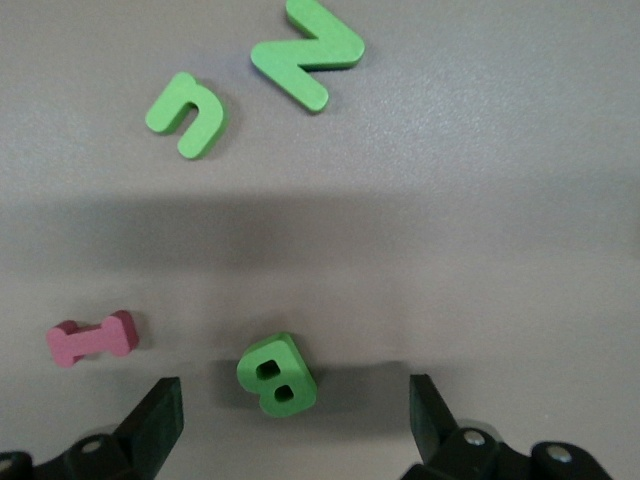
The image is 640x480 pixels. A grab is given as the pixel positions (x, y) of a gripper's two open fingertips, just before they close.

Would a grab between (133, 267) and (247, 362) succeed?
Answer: No

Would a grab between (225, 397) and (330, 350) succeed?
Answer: Yes

